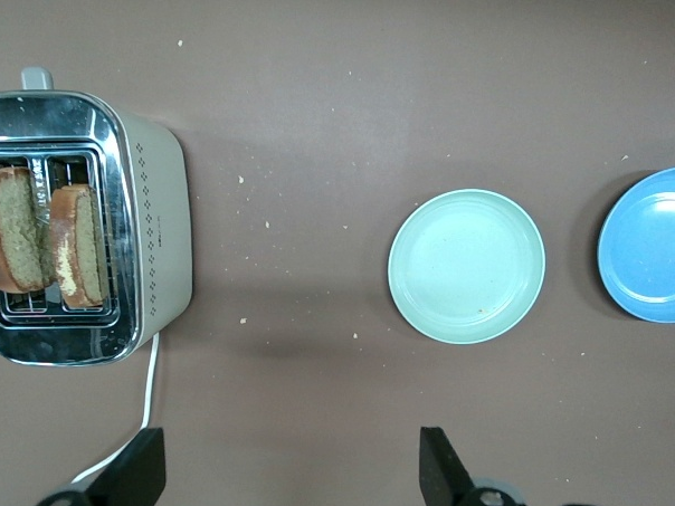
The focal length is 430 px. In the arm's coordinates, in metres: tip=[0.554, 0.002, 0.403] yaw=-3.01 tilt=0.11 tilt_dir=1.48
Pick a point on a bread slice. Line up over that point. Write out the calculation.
Bread slice: pixel (10, 237)
Where the gripper would land: (320, 259)
Error right in the image ≈ -0.243 m
Error up in the image ≈ 0.059 m
Image right, in the arm's axes = (cos(yaw), sin(yaw)) = (cos(-3.01), sin(-3.01)) = (-0.991, -0.131)
Image up, in the arm's axes = (-sin(yaw), cos(yaw)) = (0.131, -0.991)
Move = error right * image right + error up * image up = -0.243 * (-0.991, -0.131) + 0.059 * (0.131, -0.991) = (0.249, -0.027) m
Target = tip + move = (0.554, 0.002) + (0.249, -0.027) = (0.803, -0.025) m
Length of the move = sqrt(0.249^2 + (-0.027)^2) = 0.250 m
Already lined up (within 0.02 m)? 0.250 >= 0.02, so no
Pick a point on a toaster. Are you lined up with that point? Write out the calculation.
Toaster: pixel (63, 134)
Where the gripper would land: (320, 259)
Error right in the image ≈ -0.210 m
Error up in the image ≈ 0.142 m
Image right, in the arm's axes = (cos(yaw), sin(yaw)) = (cos(-3.01), sin(-3.01)) = (-0.991, -0.131)
Image up, in the arm's axes = (-sin(yaw), cos(yaw)) = (0.131, -0.991)
Move = error right * image right + error up * image up = -0.210 * (-0.991, -0.131) + 0.142 * (0.131, -0.991) = (0.227, -0.113) m
Target = tip + move = (0.554, 0.002) + (0.227, -0.113) = (0.781, -0.111) m
Length of the move = sqrt(0.227^2 + (-0.113)^2) = 0.254 m
Lined up (within 0.02 m)? 0.254 >= 0.02, so no
